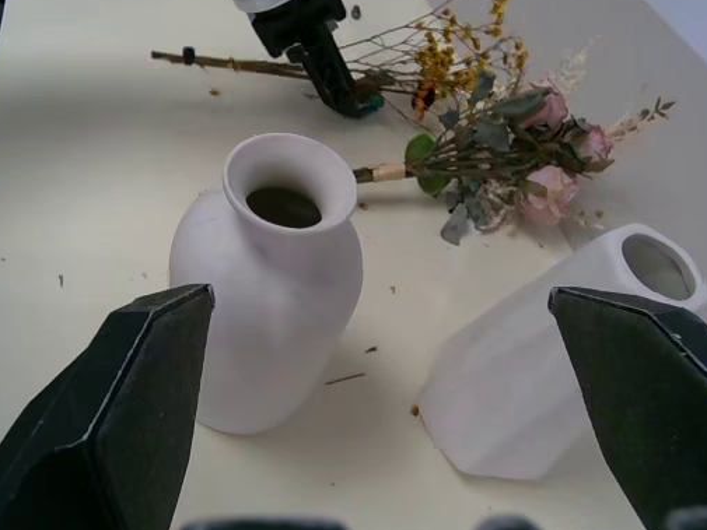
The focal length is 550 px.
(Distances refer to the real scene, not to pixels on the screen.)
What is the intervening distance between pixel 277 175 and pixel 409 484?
0.179m

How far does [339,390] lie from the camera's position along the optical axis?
30.8cm

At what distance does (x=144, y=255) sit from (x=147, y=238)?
0.012m

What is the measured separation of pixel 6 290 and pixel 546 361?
265mm

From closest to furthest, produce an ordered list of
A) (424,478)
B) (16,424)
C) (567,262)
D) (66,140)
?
1. (16,424)
2. (567,262)
3. (424,478)
4. (66,140)

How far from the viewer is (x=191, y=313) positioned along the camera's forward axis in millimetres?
89

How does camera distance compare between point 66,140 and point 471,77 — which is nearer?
point 66,140

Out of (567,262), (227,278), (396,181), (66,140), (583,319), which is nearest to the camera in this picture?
(583,319)

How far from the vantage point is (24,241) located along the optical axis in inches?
11.75

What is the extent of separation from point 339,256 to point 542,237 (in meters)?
0.276

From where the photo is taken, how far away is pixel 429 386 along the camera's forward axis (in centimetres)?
30.8

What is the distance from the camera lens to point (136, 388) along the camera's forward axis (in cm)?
6.7

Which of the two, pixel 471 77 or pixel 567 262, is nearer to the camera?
pixel 567 262

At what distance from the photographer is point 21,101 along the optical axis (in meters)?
0.355

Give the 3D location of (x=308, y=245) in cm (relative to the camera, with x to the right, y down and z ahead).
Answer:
(-1.5, -0.7, 18.9)

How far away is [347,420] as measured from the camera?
0.300 meters

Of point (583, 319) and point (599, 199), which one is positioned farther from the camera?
point (599, 199)

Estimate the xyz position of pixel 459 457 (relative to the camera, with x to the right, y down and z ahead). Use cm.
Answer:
(5.5, 9.9, 28.9)

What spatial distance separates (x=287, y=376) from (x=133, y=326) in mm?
163

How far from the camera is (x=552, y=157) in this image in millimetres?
398

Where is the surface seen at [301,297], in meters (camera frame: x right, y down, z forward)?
(-0.019, 0.011, 0.199)

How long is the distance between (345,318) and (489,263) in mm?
206

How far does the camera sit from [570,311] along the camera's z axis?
9.8 centimetres
